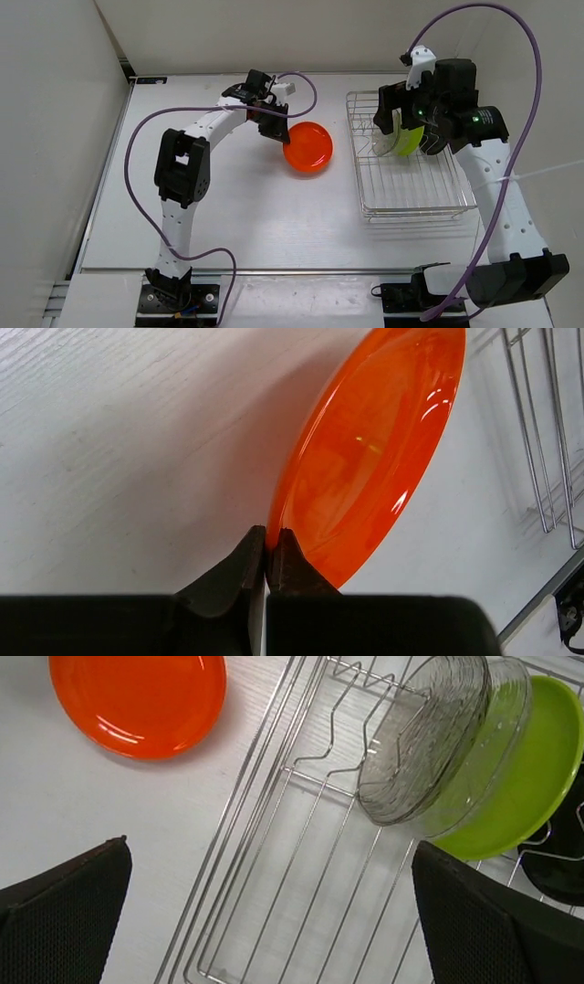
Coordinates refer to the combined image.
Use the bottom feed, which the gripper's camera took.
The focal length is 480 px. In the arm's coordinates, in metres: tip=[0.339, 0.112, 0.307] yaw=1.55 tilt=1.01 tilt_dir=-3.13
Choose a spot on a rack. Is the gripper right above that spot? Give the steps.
Rack: pixel (205, 901)
Spot straight below the gripper: (299, 854)
Gap right in the image ≈ -0.087 m
Gap up in the image ≈ -0.044 m
Image right, in the arm's axes = (cos(yaw), sin(yaw)) = (cos(1.55), sin(1.55)) = (0.021, 1.000)
Image up, in the arm's axes = (-sin(yaw), cos(yaw)) = (-1.000, 0.021)
Move = gap right · image right + gap up · image up = -0.087 · (0.021, 1.000) + (-0.044) · (-1.000, 0.021) = (0.042, -0.088) m
Target = tip + move = (0.339, 0.112) + (0.042, -0.088) = (0.381, 0.024) m
Length of the move = √(0.042² + (-0.088)²) = 0.098 m
Lined up (within 0.02 m)? 0.098 ≥ 0.02, so no
